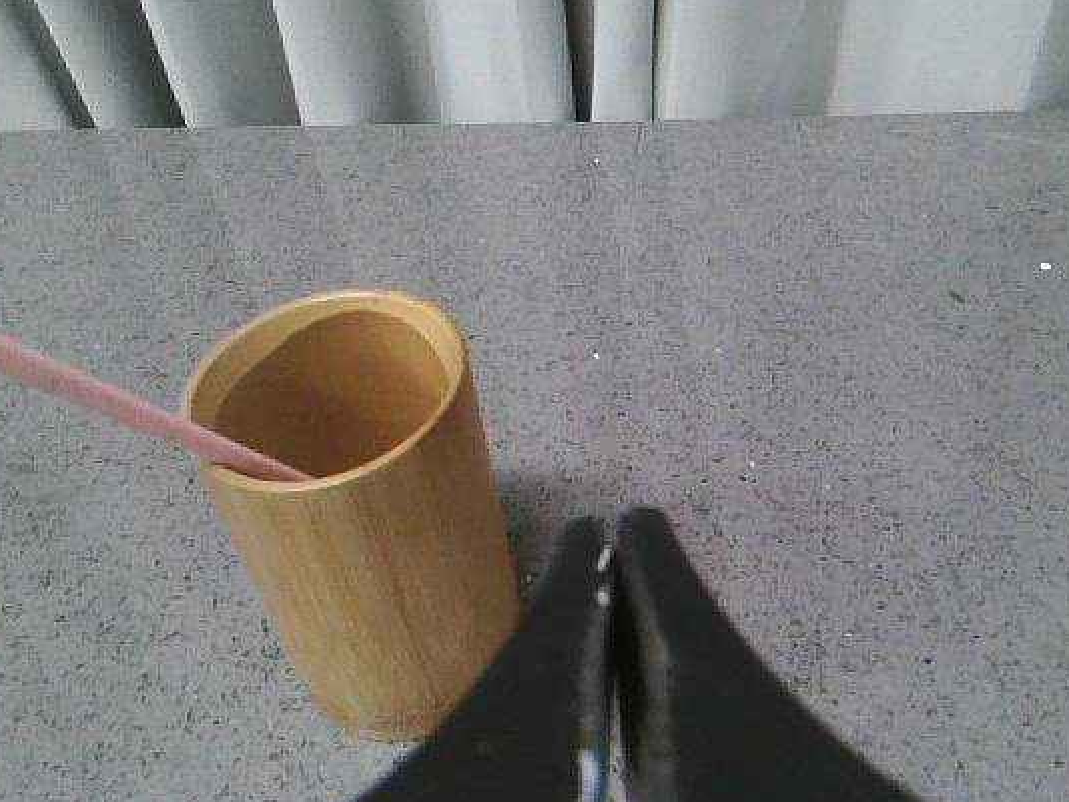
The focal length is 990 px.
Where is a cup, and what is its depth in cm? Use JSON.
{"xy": [378, 562], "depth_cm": 26.6}
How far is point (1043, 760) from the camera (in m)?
0.311
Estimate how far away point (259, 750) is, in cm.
32.9
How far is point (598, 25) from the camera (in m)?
0.615
